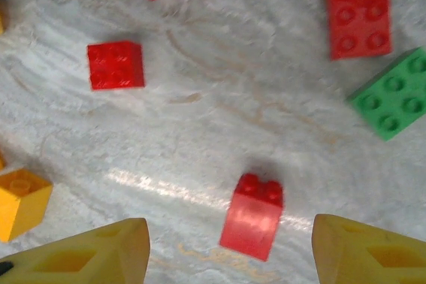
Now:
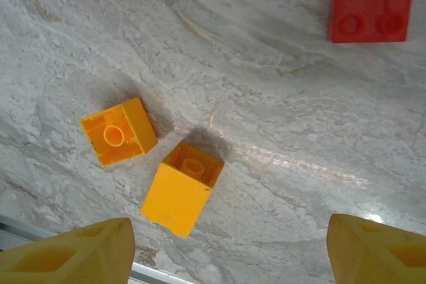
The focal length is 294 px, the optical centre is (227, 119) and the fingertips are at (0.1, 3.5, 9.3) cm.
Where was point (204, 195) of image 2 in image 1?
[15, 206]
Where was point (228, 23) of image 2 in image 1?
[45, 81]
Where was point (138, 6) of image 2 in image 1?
out of view
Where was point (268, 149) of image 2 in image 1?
[81, 171]
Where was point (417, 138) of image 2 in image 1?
[175, 156]
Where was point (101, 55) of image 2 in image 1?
out of view
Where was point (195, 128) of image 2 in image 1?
[31, 157]
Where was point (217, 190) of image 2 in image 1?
[50, 207]
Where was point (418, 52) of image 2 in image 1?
[162, 95]
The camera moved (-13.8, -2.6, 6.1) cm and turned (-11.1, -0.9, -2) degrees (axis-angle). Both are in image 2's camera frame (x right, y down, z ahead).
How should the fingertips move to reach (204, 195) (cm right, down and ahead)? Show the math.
Same point in image 1: (15, 206)
Lens distortion: small
Corrected for the turn = (15, 206) rotated by (11.1, 0.9, 2) degrees = (27, 139)
Disparity in x = 27 − 204 = -177 px
Pixels from centre = 27 − 227 = -200 px
Depth = (focal length × move right − pixels from centre × move ahead) ÷ disparity = (294 × (-13.8) − (-200) × 6.1) ÷ (-177) = (-4057.2 − (-1220)) ÷ (-177) = -2837.2 ÷ (-177) = 16.0 cm
Right of the camera = (x − centre x) × depth ÷ focal length = (204 − 227) × 16.0 ÷ 294 = -1.3 cm
Down from the camera = (y − centre y) × depth ÷ focal length = (195 − 119) × 16.0 ÷ 294 = 4.1 cm
Offset = (right, down, depth) − fingertips = (-1.3, 4.1, 16.0) − (0.1, 3.5, 9.3) = (-1.4, 0.6, 6.7) cm
Between the fingers? no
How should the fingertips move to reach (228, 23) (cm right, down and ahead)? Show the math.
Same point in image 1: (45, 81)
Lens distortion: small
Corrected for the turn = (45, 81) rotated by (11.1, 0.9, 2) degrees = (45, 15)
Disparity in x = 45 − 228 = -183 px
Pixels from centre = 45 − 227 = -182 px
Depth = (focal length × move right − pixels from centre × move ahead) ÷ disparity = (294 × (-13.8) − (-182) × 6.1) ÷ (-183) = (-4057.2 − (-1110.2)) ÷ (-183) = -2947 ÷ (-183) = 16.1 cm
Right of the camera = (x − centre x) × depth ÷ focal length = (228 − 227) × 16.1 ÷ 294 = 0.1 cm
Down from the camera = (y − centre y) × depth ÷ focal length = (23 − 119) × 16.1 ÷ 294 = -5.3 cm
Offset = (right, down, depth) − fingertips = (0.1, -5.3, 16.1) − (0.1, 3.5, 9.3) = (0.0, -8.8, 6.8) cm
Between the fingers? no
